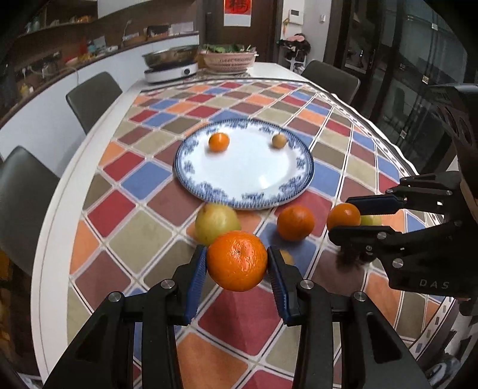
For the mandarin near (236, 258), the width is 35 millimetres.
Checking the mandarin near (236, 258) against the large yellow-green fruit near (214, 219), the one with less depth is the mandarin.
The estimated depth of the blue-and-white plate from the camera is 261 millimetres.
